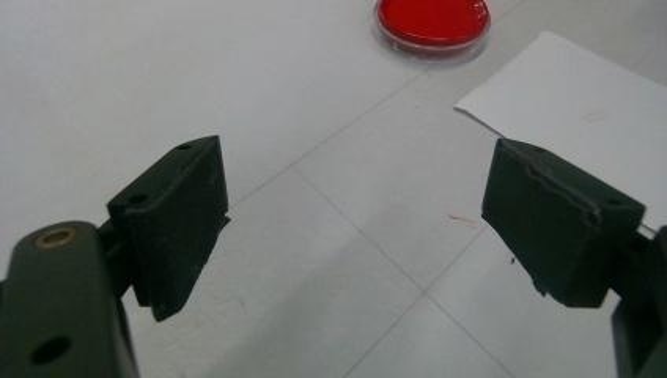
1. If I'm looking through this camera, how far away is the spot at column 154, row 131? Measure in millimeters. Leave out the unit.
198
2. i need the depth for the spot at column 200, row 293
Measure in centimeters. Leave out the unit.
14.8
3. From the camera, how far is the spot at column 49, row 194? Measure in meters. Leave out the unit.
0.176
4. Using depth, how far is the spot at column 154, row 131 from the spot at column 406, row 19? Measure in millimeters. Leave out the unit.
178
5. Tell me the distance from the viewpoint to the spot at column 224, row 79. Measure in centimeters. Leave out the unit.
22.2
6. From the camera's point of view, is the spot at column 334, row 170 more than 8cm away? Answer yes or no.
yes
